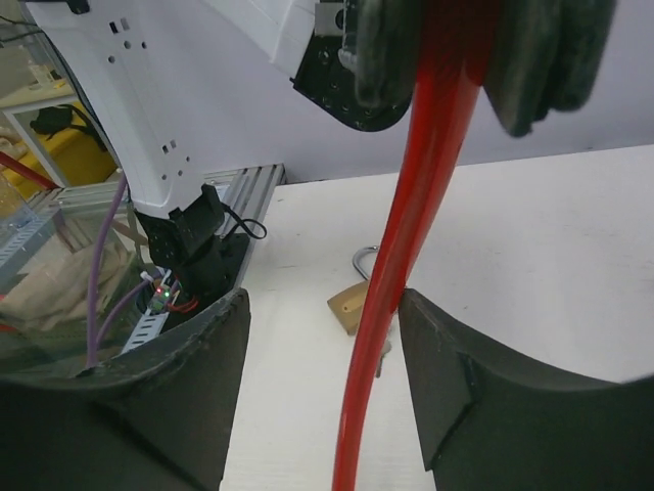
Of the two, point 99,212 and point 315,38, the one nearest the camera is point 315,38.
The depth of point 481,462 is 7.1 cm.
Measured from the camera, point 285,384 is 39.6 cm away.
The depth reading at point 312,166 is 75.2 cm.
